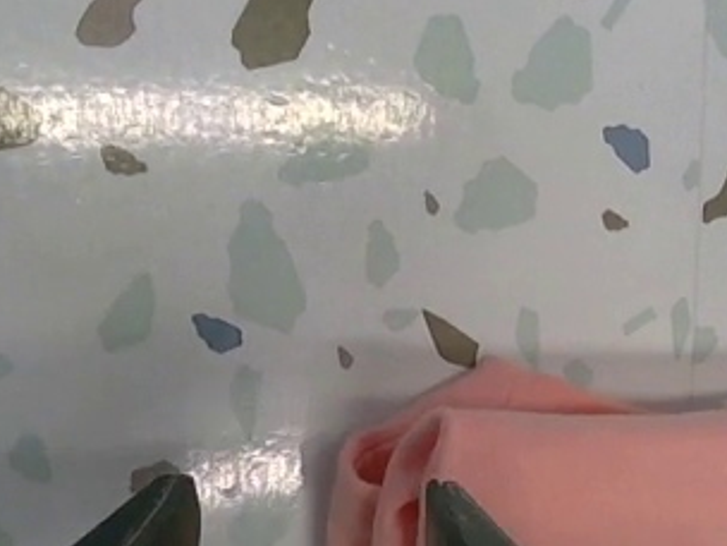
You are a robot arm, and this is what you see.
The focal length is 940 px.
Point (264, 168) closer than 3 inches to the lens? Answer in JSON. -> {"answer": false}
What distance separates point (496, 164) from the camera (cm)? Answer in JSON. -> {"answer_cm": 21.0}
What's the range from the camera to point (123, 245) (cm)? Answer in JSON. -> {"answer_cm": 17.6}
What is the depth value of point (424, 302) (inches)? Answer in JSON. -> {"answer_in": 8.1}
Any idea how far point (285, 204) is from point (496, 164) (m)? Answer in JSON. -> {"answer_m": 0.050}
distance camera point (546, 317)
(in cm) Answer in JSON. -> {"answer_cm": 21.9}
